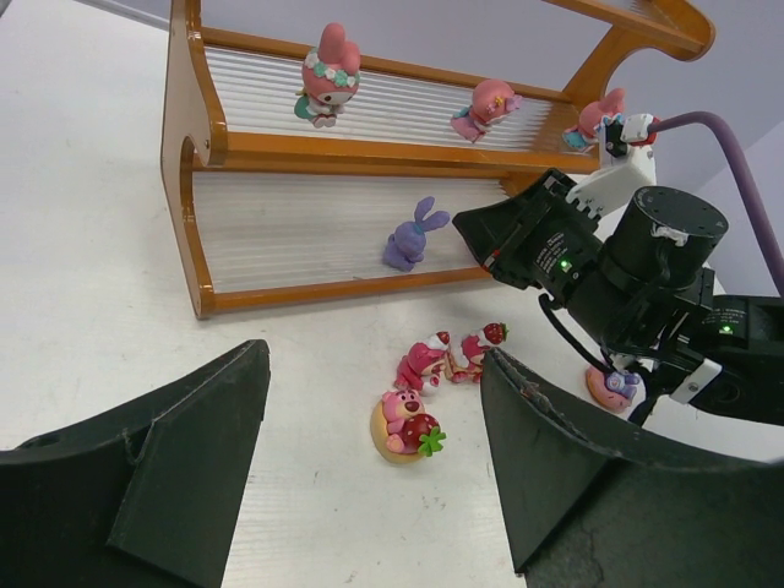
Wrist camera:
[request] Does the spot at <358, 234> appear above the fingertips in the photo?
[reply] Yes.
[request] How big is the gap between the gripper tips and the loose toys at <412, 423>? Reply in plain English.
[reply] Distance from the fingertips to the loose toys at <412, 423>: 258 mm.
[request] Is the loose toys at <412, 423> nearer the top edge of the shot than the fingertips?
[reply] No.
